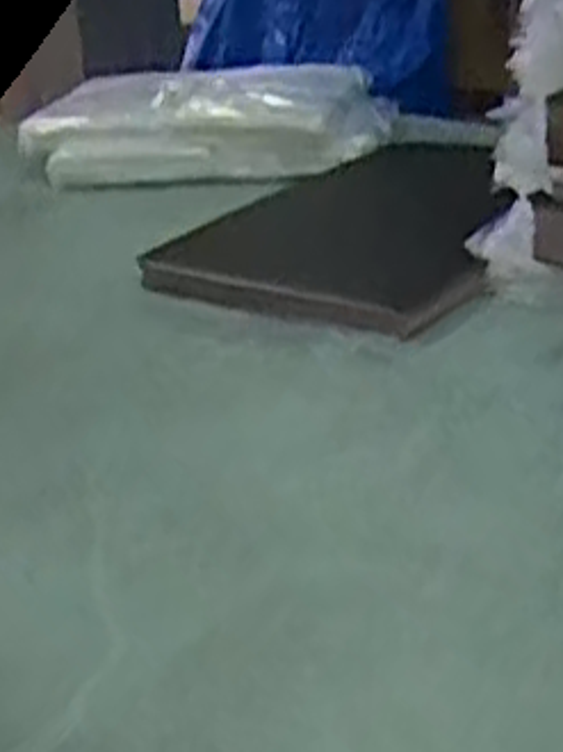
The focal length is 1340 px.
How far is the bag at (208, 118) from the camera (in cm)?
140.9
